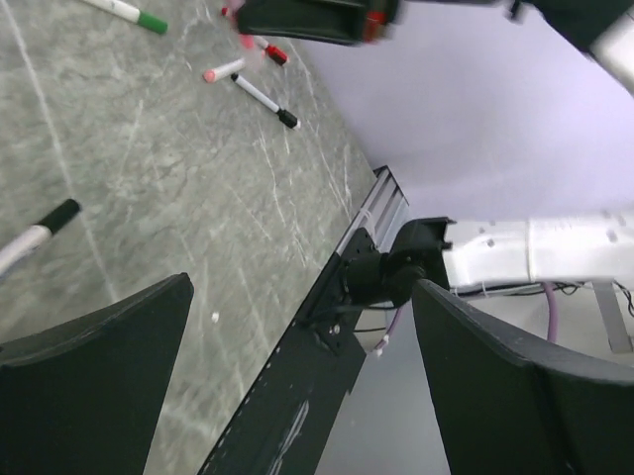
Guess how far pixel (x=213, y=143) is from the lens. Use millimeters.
Around 405 mm.
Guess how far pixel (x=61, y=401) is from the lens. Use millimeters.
Around 76 mm.
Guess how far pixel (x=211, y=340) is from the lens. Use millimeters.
Around 343 mm.
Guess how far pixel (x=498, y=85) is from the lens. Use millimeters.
Around 578 mm.
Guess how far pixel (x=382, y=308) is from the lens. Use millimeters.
Around 484 mm.
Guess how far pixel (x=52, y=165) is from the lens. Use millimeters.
Around 278 mm.
